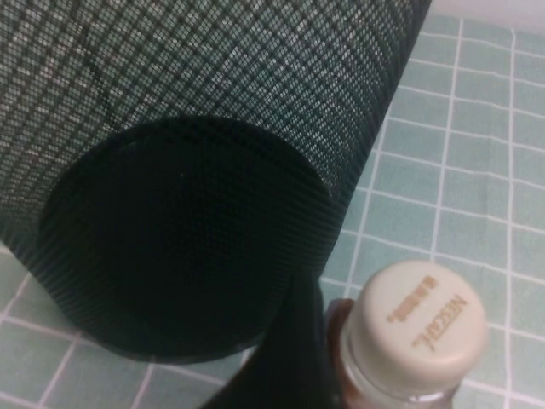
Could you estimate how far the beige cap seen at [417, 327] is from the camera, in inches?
Approx. 5.1 in
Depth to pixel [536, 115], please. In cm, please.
Approx. 42.5 cm
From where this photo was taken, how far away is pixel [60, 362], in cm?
Approx. 29.6 cm
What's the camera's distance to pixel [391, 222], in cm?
Approx. 35.8 cm
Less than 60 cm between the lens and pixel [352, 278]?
Yes
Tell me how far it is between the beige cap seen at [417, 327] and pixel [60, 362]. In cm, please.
Approx. 23.5 cm
